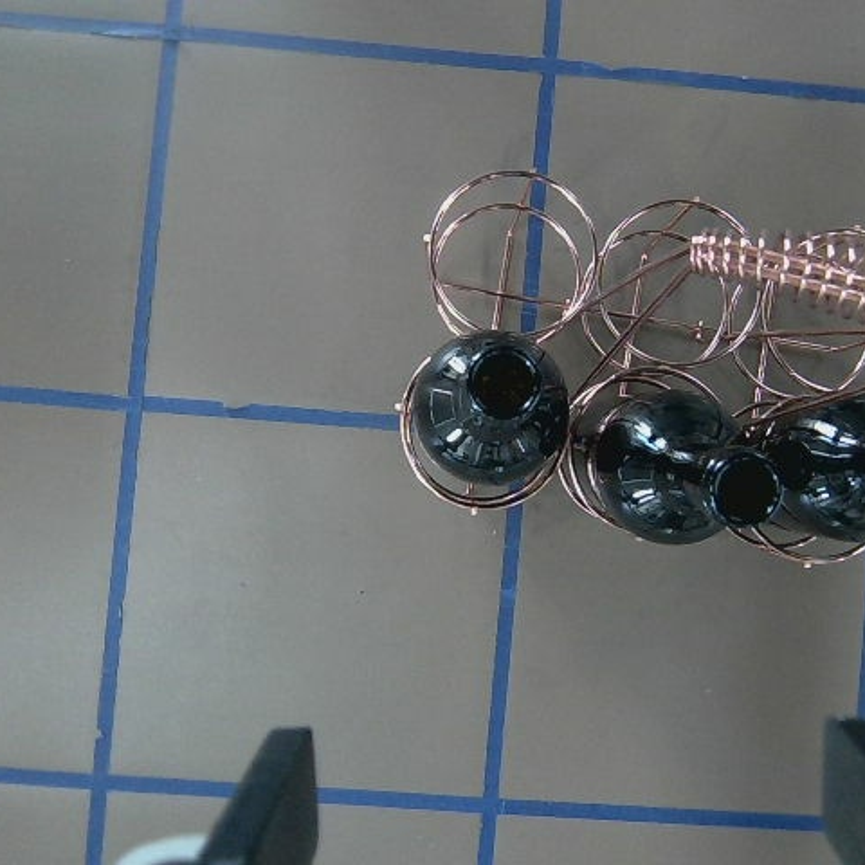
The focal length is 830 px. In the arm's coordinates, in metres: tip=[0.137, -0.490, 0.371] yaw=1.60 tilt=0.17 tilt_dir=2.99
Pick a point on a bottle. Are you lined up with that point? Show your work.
Bottle: pixel (860, 464)
Going straight down, the gripper lands at: (505, 567)
Offset right in the image ≈ 0.146 m
Offset up in the image ≈ 0.057 m
Image right, in the arm's axes = (cos(yaw), sin(yaw)) = (cos(1.60), sin(1.60)) = (-0.029, 1.000)
Image up, in the arm's axes = (-sin(yaw), cos(yaw)) = (-1.000, -0.029)
Move = offset right × image right + offset up × image up = 0.146 × (-0.029, 1.000) + 0.057 × (-1.000, -0.029) = (-0.061, 0.144) m
Goal = tip + move = (0.137, -0.490) + (-0.061, 0.144) = (0.076, -0.346) m
Distance to move = √((-0.061)² + 0.144²) = 0.156 m
Lined up (within 0.02 m)? 0.156 ≥ 0.02, so no
